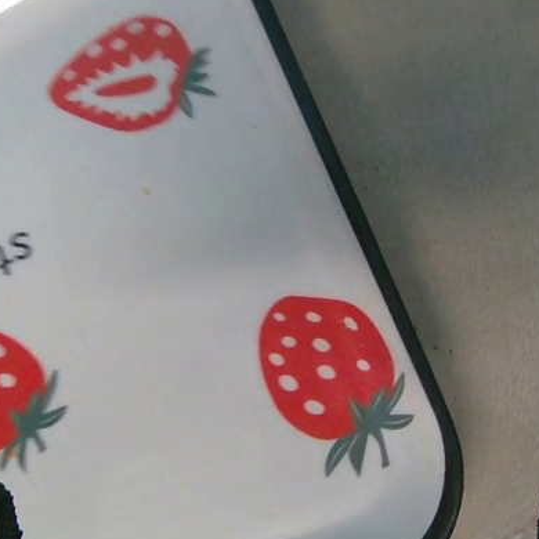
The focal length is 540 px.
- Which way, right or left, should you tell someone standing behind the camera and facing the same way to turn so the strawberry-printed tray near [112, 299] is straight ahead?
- left
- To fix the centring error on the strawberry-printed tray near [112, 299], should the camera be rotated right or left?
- left
